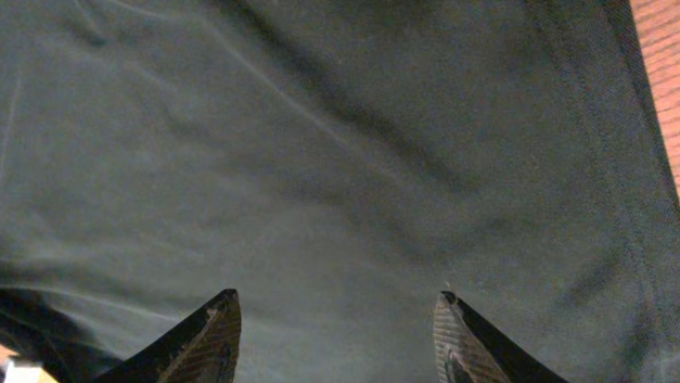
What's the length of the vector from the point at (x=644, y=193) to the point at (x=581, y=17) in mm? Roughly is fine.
80 millimetres
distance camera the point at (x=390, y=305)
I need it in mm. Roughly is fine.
218 millimetres
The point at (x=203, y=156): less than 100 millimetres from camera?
no
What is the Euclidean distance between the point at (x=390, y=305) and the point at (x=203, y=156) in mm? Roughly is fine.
146 millimetres
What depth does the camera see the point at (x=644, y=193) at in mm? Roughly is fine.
150 millimetres
